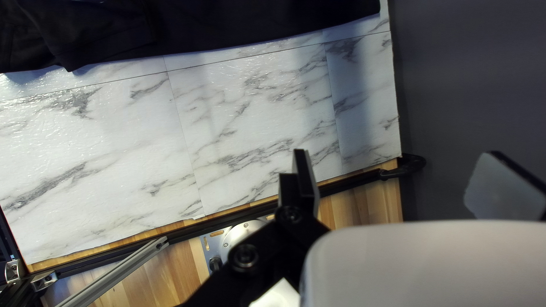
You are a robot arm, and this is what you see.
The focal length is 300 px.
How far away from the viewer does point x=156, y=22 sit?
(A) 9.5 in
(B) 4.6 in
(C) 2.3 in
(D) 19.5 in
(D)

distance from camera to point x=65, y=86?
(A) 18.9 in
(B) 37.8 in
(A)

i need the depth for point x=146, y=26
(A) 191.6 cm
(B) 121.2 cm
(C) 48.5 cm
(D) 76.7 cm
(C)

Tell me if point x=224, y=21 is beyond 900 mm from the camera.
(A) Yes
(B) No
(B)

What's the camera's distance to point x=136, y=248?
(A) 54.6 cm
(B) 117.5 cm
(A)

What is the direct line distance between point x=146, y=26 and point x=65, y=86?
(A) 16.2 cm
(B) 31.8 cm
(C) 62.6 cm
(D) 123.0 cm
(A)

